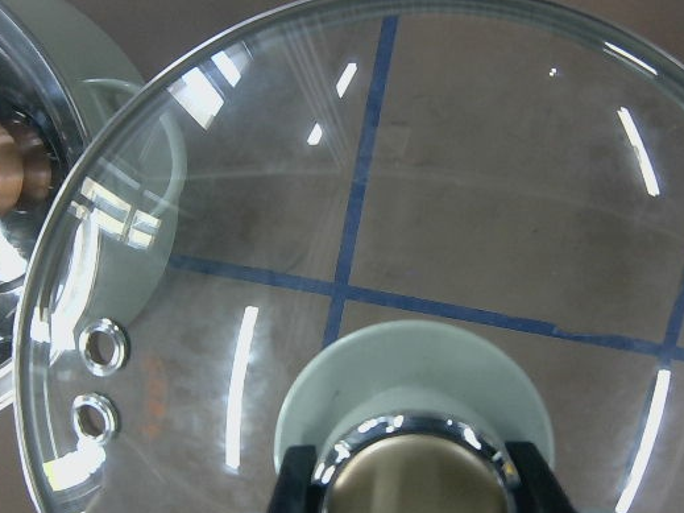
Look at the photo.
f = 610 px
Find the distance between the spot at pixel 40,215 and the camera. (Unit: cm) Answer in a sentence.
I'd estimate 37.9 centimetres.
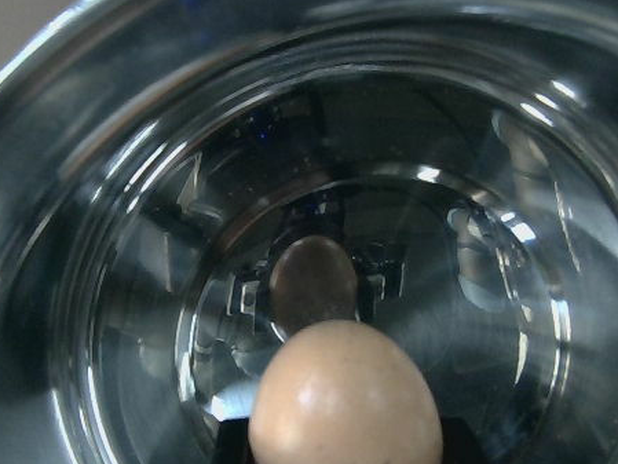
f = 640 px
Find the distance between the spot at pixel 229,442 and the camera. (Unit: cm) Answer in a sentence.
I'd estimate 14.3 centimetres.
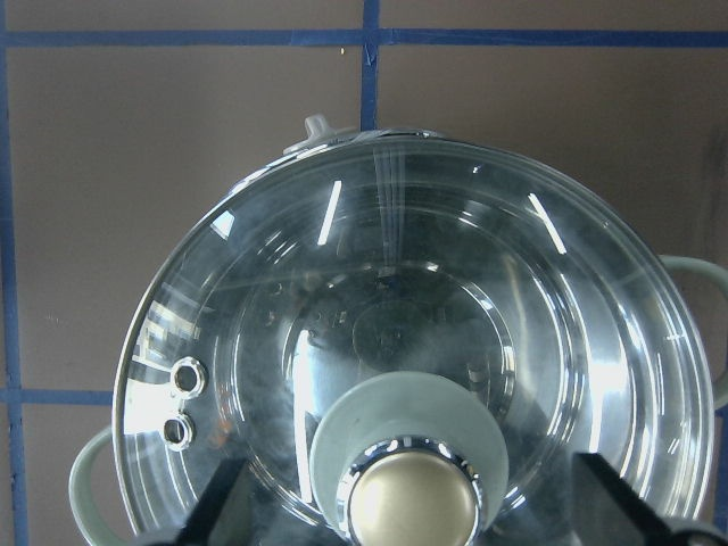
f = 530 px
Find the distance between the spot at pixel 489,23 and the camera. (Unit: cm) Answer in a sentence.
I'd estimate 32.7 centimetres.
